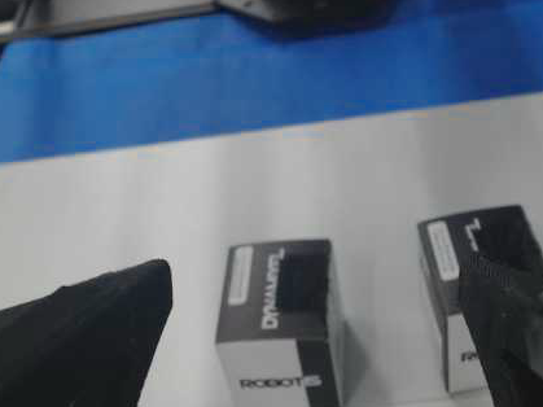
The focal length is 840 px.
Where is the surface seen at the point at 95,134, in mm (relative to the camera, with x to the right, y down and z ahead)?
(-144, -56, 699)

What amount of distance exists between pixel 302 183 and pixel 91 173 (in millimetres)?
136

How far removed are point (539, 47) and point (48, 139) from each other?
0.41 m

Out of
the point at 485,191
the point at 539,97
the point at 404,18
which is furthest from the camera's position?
the point at 404,18

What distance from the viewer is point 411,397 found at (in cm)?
36.9

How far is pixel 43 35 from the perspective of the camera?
2.739 feet

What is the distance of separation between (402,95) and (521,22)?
0.14 m

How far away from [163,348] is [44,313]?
30.5cm

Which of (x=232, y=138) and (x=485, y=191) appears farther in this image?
(x=232, y=138)

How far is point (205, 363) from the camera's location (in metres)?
0.40

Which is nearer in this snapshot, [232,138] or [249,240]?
[249,240]

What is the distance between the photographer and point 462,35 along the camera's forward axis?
28.56 inches

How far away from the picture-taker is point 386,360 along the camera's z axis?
15.18 inches

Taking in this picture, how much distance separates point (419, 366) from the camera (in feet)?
1.25

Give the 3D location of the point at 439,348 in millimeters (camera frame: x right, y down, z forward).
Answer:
(77, 66, 381)

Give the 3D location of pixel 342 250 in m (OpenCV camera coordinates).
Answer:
(0.038, 0.025, 0.445)

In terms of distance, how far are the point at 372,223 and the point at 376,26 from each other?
13.60 inches

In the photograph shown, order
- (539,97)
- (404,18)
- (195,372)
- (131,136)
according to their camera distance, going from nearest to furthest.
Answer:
(195,372) < (539,97) < (131,136) < (404,18)

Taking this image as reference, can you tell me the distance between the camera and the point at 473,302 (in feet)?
0.47

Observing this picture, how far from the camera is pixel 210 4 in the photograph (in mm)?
825

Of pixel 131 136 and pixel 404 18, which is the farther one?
pixel 404 18

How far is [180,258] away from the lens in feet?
1.51

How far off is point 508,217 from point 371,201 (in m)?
0.11
